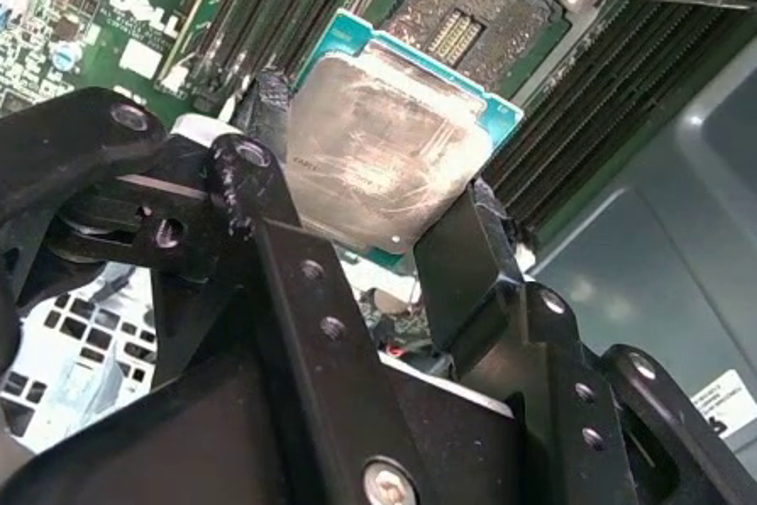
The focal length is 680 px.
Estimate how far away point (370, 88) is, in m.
0.133
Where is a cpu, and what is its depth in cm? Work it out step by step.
Location: (385, 148)
Opposite edges: (292, 96), (459, 193)
Apparent size = sqrt((459 - 292)**2 + (193 - 96)**2) = 193 px
Physical size ~ 4.2 cm
Depth = focal length * physical size / apparent size = 680 * 4.2 / 193 = 14.8 cm
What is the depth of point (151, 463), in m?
0.061
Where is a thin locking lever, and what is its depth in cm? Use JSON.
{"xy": [698, 0], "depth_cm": 22.3}
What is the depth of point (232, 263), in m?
0.095
